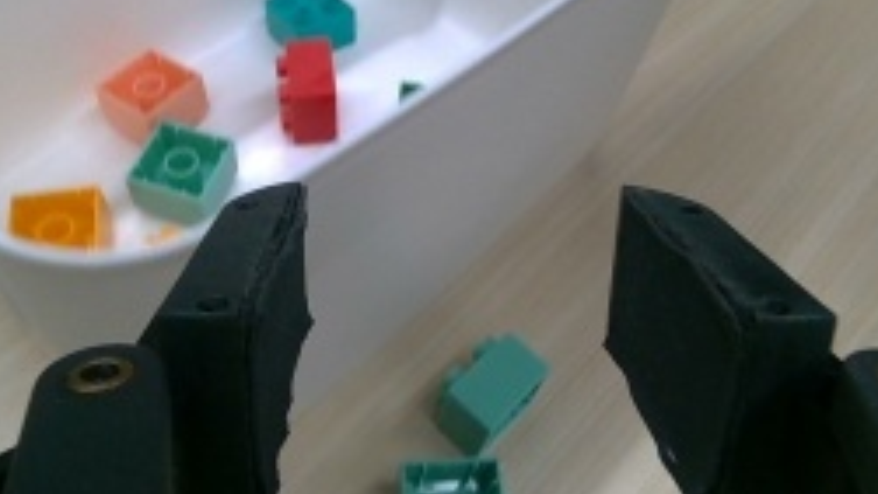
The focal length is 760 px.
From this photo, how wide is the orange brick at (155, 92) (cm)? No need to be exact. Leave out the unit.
4
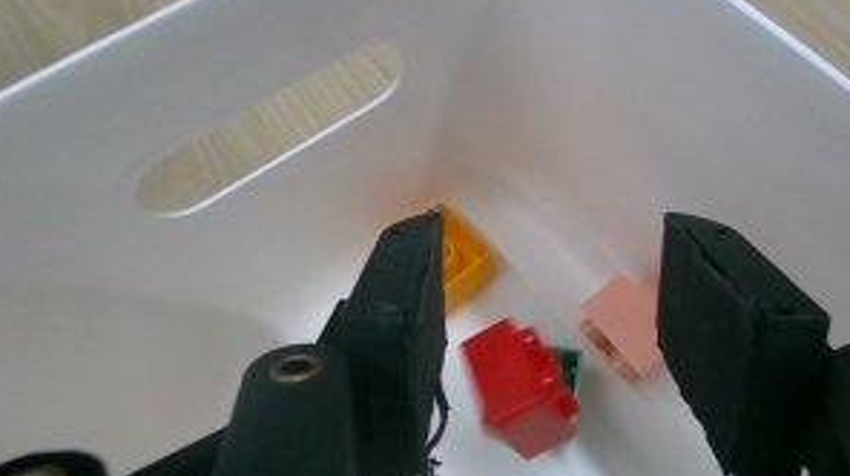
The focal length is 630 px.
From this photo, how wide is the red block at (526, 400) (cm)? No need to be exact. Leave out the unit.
3
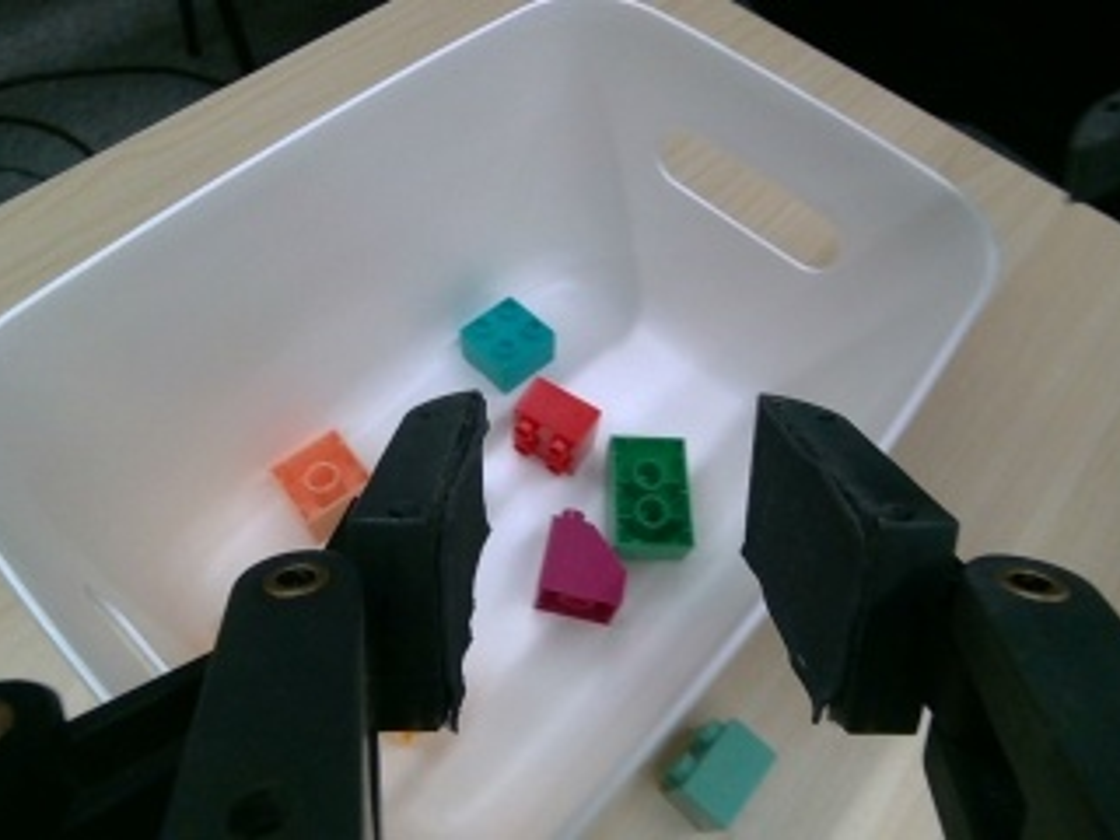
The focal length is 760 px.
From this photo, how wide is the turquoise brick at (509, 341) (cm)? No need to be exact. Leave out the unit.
4
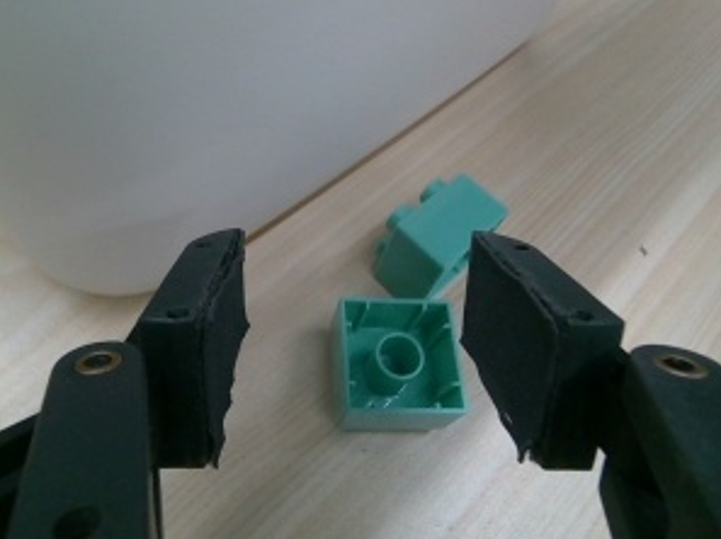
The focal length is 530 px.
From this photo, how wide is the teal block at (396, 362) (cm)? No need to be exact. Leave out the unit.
3
